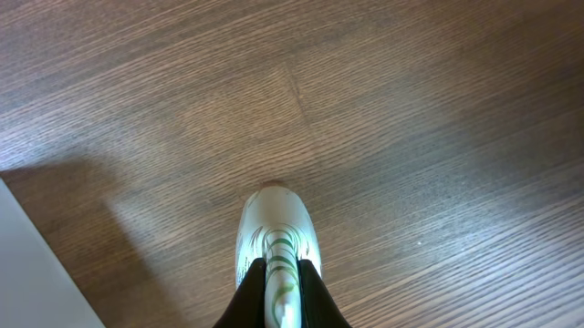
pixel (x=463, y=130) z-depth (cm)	26.3
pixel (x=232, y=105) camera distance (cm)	24.4
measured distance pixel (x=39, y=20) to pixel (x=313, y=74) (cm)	21.6
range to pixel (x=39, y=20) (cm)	22.6
